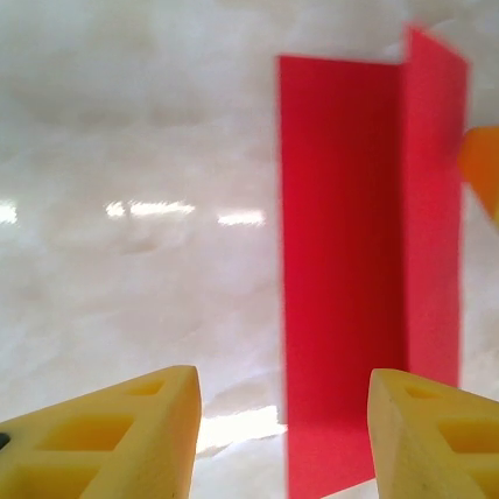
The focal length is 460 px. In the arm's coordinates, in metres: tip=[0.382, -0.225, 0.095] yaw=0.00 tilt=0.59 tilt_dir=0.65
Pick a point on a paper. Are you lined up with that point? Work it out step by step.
Paper: at (359, 265)
Spot straight below the gripper: (177, 295)
Offset right in the image ≈ 0.078 m
Offset up in the image ≈ 0.005 m
Image right, in the arm's axes = (cos(yaw), sin(yaw)) = (cos(0.00), sin(0.00)) = (1.000, 0.000)
Image up, in the arm's axes = (-sin(yaw), cos(yaw)) = (0.000, 1.000)
Move = offset right × image right + offset up × image up = 0.078 × (1.000, 0.000) + 0.005 × (0.000, 1.000) = (0.078, 0.005) m
New position = tip + move = (0.382, -0.225) + (0.078, 0.005) = (0.460, -0.220) m
Length of the move = √(0.078² + 0.005²) = 0.078 m
Lined up (within 0.02 m)? 0.078 ≥ 0.02, so no
